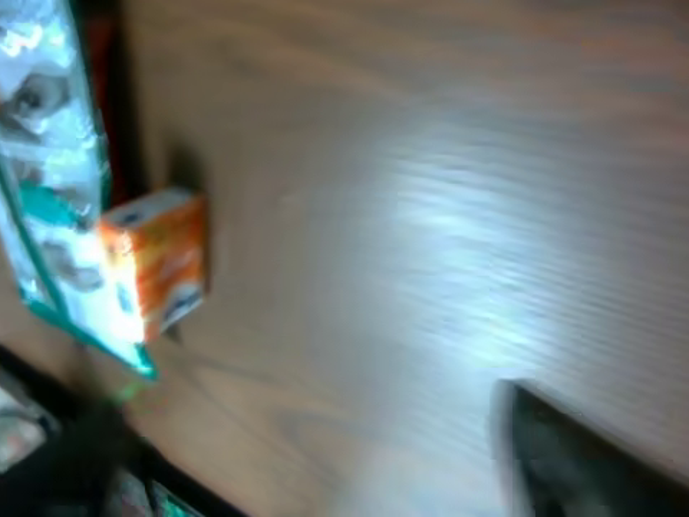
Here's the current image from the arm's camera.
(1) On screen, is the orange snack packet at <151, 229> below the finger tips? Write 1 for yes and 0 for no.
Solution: 0
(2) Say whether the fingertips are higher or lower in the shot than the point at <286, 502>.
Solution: higher
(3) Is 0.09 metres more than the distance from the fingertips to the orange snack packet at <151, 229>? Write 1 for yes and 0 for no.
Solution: 0
